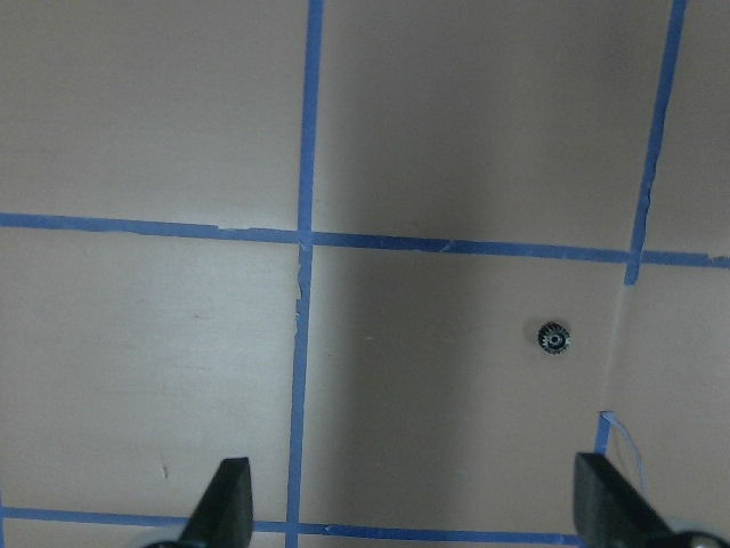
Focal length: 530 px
Straight-line range from the fingertips to the small black toothed bearing gear: twenty-seven centimetres.
